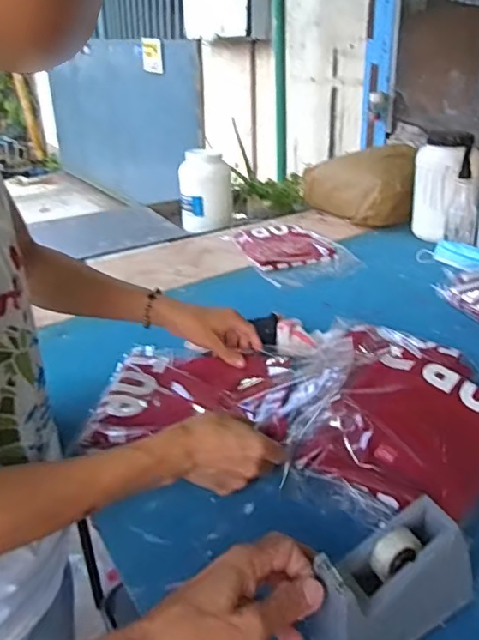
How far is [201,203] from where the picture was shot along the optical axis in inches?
60.98

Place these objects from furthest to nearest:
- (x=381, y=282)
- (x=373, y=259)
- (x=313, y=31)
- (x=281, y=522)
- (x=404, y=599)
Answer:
(x=313, y=31) → (x=373, y=259) → (x=381, y=282) → (x=281, y=522) → (x=404, y=599)

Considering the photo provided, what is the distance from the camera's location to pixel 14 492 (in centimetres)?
46.1

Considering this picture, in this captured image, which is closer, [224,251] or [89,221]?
[224,251]

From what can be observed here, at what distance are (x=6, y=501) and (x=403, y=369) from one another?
0.489 meters

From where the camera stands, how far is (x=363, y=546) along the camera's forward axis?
1.502ft

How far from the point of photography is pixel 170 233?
5.099 feet

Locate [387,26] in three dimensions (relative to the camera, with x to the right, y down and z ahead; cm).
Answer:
(52.1, -102.9, 168.7)

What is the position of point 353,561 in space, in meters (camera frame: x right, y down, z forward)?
(0.097, 0.193, 0.454)

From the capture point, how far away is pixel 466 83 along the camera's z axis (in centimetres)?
158.5

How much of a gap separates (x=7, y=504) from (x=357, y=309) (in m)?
0.683

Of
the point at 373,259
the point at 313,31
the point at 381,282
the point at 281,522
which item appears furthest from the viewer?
the point at 313,31

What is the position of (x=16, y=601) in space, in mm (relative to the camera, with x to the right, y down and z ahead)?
(-213, 269, 586)

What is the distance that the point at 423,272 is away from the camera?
42.94 inches

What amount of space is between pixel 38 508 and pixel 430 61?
5.808ft

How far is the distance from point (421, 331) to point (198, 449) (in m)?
0.506

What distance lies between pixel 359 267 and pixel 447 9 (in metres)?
1.080

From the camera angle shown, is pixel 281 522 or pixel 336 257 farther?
pixel 336 257

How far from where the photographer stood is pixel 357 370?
727mm

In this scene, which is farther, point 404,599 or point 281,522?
point 281,522

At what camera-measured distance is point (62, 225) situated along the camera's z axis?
1.613m

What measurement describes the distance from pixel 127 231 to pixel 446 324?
100.5 centimetres

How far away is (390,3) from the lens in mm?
1647
